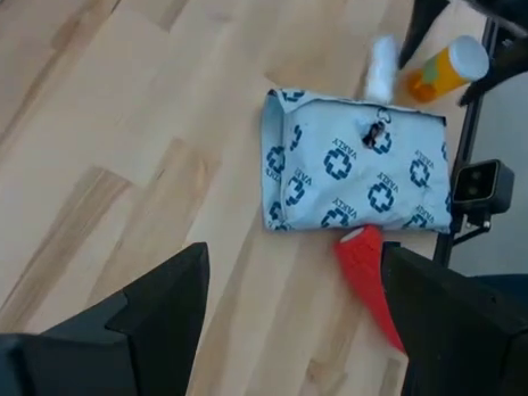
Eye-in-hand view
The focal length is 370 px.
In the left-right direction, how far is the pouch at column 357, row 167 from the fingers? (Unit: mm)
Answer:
It's 70 millimeters right.
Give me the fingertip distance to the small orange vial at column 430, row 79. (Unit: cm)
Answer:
Around 36.9 centimeters to the small orange vial at column 430, row 79.
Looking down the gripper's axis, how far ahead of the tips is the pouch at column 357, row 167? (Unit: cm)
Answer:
I'd say 20.9 centimeters.
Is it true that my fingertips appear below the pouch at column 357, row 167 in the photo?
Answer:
Yes.
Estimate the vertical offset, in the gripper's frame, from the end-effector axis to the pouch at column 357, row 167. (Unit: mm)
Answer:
The TCP, moving up or down in the gripper's frame to center on the pouch at column 357, row 167, needs to go 30 millimeters down.
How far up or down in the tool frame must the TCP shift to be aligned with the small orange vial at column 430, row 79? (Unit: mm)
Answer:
For the arm to point straight at the small orange vial at column 430, row 79, its up/down shift in the end effector's frame is 39 millimeters up.
